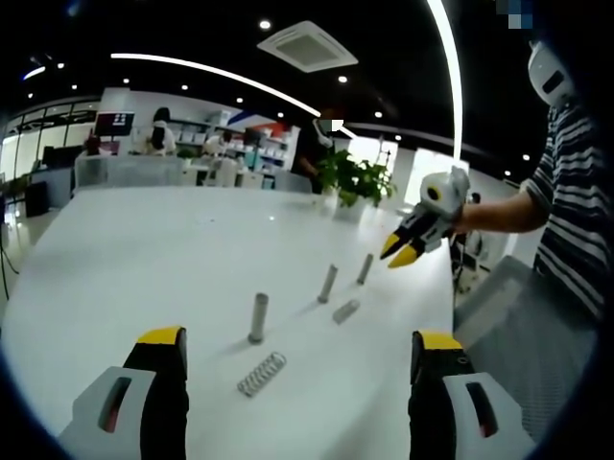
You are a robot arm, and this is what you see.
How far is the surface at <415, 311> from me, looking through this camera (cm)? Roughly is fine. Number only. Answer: 30
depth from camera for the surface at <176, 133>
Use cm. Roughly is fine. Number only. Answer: 358
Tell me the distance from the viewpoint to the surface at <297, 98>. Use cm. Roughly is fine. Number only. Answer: 412
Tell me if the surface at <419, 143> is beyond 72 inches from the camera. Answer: Yes
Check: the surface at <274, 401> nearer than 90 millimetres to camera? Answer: No
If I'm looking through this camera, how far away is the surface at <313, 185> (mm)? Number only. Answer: 1707
